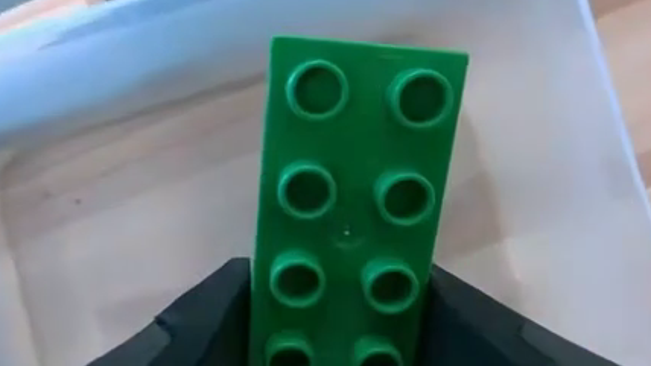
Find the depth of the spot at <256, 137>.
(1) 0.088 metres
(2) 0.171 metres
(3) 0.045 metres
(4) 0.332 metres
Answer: 2
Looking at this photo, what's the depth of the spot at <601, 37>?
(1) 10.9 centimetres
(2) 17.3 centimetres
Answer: 2
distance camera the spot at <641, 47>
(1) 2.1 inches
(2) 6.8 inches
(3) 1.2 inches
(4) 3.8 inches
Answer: 2
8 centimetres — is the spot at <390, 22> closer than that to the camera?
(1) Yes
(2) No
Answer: 2
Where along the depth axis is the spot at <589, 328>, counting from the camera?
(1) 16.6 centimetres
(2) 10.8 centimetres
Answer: 1
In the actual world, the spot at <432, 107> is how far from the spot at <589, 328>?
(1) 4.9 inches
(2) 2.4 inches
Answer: 1
